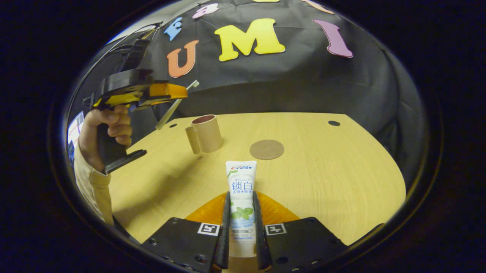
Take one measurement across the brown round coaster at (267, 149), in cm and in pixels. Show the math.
Physical size ≈ 9.3 cm
Edge pixels: (249, 149), (284, 149)
Size in the image = 284 - 249 = 35 px
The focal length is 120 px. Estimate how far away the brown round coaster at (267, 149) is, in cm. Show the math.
Distance from the camera = focal length × physical size / size in the image = 120 × 9.3 / 35 = 31.9 cm
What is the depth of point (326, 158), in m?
0.246
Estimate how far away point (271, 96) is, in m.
0.544
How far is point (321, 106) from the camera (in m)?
0.486
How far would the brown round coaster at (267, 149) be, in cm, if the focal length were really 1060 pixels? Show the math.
Distance from the camera = focal length × physical size / size in the image = 1060 × 9.3 / 35 = 281.7 cm
